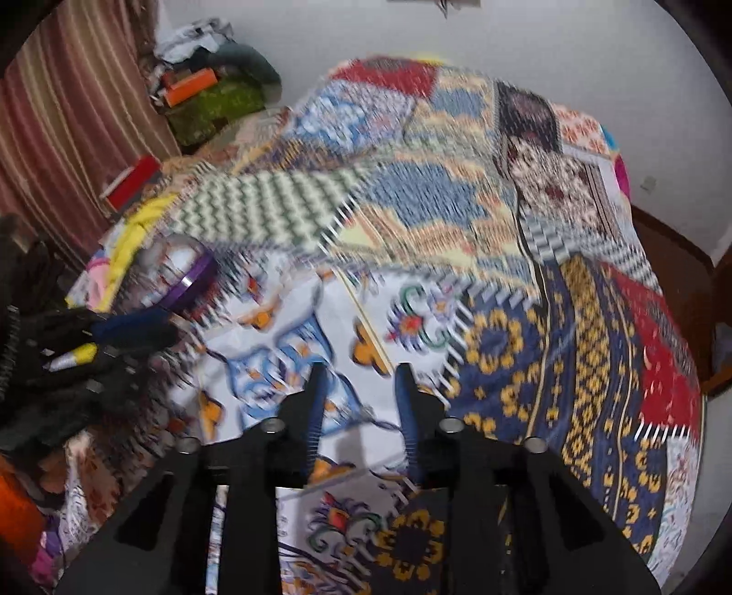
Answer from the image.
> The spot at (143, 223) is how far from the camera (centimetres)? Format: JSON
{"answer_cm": 40}
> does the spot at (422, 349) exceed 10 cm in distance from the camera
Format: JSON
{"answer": true}
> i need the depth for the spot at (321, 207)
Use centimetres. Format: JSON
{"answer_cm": 25}
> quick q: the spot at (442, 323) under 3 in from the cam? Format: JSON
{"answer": false}
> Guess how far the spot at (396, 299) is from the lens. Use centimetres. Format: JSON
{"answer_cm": 19}
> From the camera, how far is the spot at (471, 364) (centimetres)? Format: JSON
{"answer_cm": 17}
